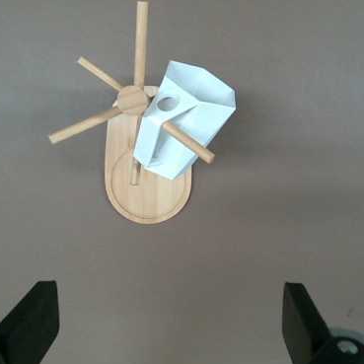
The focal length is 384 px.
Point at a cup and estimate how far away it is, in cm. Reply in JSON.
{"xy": [190, 115], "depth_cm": 36.3}
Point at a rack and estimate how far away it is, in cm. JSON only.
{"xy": [149, 200], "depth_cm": 61.9}
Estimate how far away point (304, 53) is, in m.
0.616
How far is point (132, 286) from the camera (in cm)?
64.4
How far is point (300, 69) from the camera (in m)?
0.618
